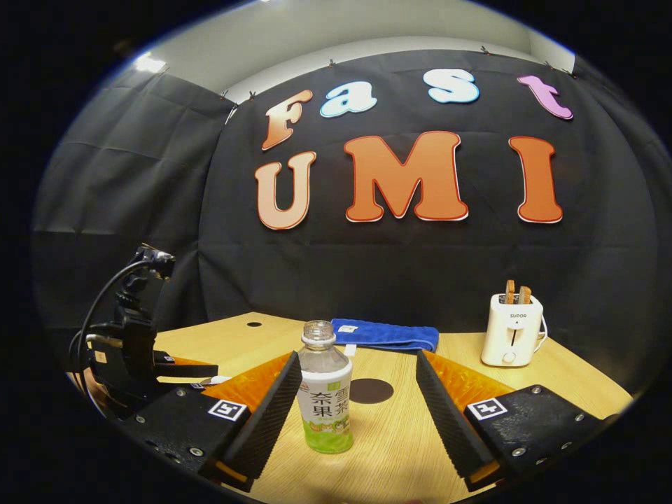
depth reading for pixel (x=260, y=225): 808 millimetres
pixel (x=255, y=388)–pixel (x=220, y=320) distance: 733 millimetres
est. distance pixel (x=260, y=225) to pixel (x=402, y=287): 560 millimetres
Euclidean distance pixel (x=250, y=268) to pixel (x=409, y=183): 662 millimetres
